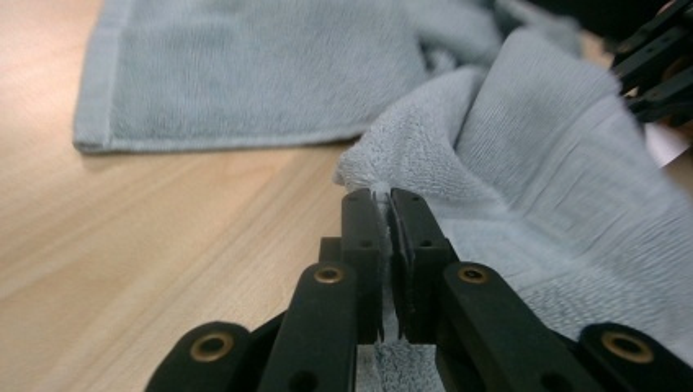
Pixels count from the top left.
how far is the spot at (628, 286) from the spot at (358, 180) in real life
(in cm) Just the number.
10.6
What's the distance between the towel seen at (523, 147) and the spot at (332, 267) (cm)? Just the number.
14.0
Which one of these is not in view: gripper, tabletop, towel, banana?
Banana
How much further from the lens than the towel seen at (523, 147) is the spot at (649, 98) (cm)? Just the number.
3.4
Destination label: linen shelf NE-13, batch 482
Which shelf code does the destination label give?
The label gives shelf code NE-13.
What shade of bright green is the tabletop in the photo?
The tabletop isn't green; it is a light brown with a wood grain.
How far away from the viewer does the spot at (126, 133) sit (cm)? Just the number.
17.3
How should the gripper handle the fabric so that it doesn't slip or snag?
Pinch a fold of it firmly between the jaws and lift it slowly without tugging.
